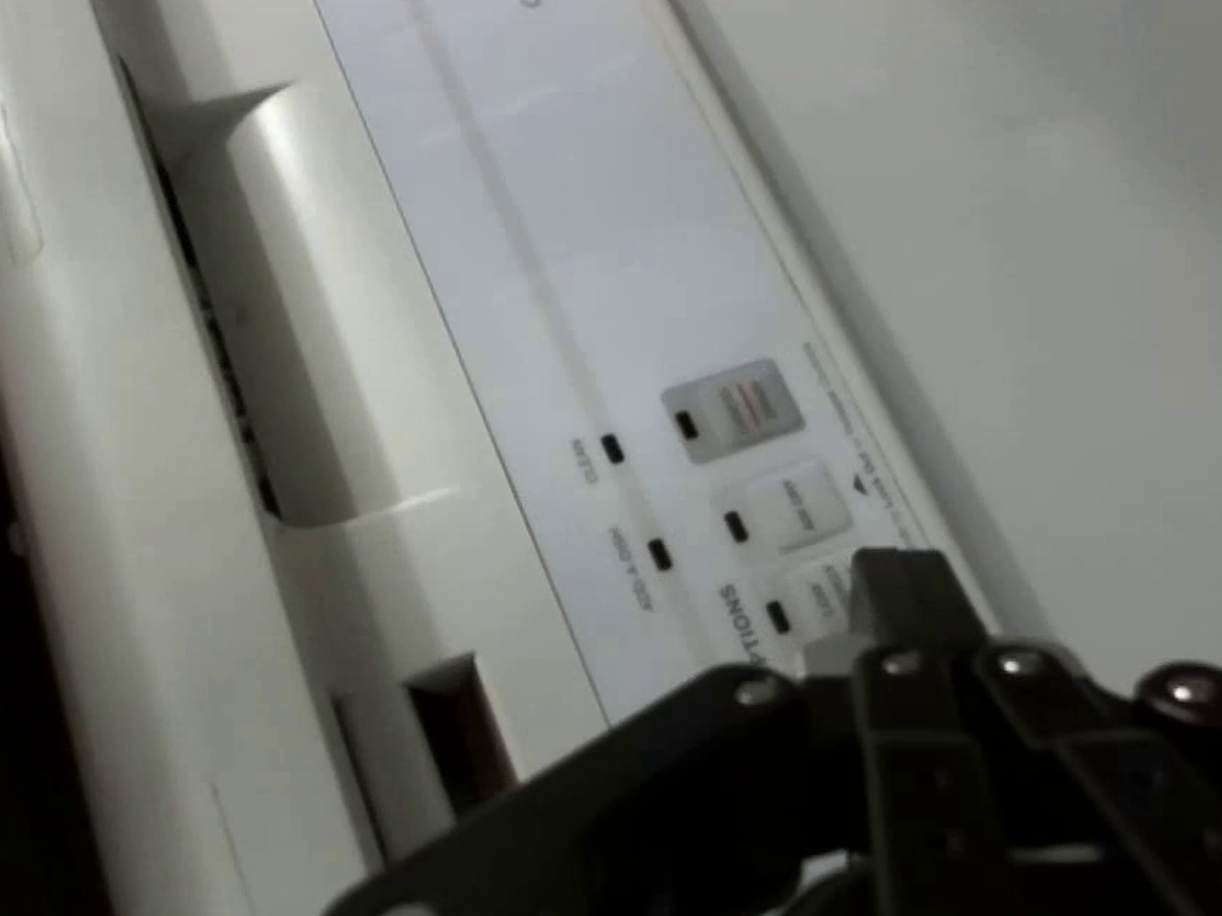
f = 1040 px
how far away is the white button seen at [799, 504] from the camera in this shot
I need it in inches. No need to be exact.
Somewhere near 8 inches.

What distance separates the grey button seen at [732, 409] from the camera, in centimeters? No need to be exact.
I'd estimate 20 centimeters.

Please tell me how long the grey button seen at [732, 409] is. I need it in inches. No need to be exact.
I'd guess 1 inch.

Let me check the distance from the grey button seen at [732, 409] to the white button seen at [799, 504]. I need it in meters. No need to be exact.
It comes to 0.02 meters.

